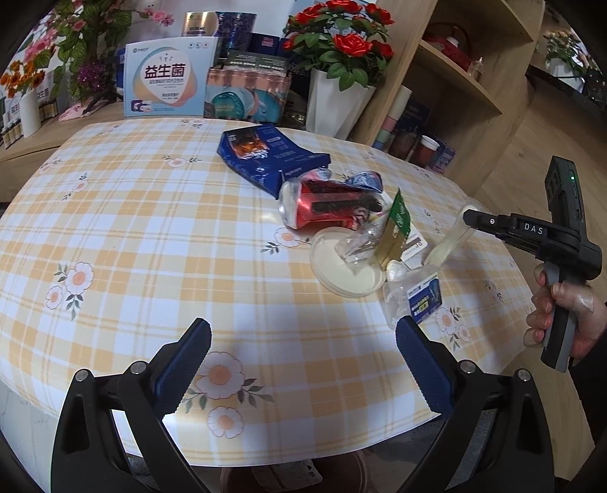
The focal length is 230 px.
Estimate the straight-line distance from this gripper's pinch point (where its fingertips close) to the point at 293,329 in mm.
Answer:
75

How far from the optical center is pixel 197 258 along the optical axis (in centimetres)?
21.4

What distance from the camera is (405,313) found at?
0.21m

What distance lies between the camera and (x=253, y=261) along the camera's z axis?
23.2 cm

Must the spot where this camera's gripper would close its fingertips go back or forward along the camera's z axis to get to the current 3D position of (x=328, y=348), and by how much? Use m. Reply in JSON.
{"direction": "forward", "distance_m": 0.063}

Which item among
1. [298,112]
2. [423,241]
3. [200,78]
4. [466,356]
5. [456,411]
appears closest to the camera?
[456,411]

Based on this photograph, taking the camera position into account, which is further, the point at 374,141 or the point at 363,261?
the point at 374,141

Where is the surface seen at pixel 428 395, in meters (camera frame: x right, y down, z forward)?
(0.049, 0.056, 0.068)

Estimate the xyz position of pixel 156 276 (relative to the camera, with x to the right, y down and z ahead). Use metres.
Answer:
(-0.136, 0.023, 0.187)

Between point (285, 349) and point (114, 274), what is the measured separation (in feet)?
0.58

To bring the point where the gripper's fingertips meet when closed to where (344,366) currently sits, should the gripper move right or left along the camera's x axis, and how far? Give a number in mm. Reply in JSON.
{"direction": "right", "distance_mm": 37}

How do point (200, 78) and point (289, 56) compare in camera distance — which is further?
point (289, 56)

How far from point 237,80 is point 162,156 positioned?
0.27 meters

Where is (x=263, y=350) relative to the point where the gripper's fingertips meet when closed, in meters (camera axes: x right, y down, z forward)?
(-0.031, 0.045, 0.046)

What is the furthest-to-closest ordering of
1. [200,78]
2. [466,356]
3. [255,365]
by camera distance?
[200,78] > [466,356] > [255,365]

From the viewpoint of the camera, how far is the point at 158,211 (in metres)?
0.24

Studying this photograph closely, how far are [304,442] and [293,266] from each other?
17.0 centimetres

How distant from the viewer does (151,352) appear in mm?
144

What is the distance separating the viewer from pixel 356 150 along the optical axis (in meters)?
0.53

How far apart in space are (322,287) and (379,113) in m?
0.51

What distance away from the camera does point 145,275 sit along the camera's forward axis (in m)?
0.18

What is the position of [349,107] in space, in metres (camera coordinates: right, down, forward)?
(0.121, -0.365, 0.502)

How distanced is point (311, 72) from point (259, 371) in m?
0.64

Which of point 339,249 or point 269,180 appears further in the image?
point 269,180

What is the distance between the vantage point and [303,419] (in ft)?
0.48

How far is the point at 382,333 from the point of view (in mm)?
217

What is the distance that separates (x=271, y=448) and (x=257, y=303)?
128 mm
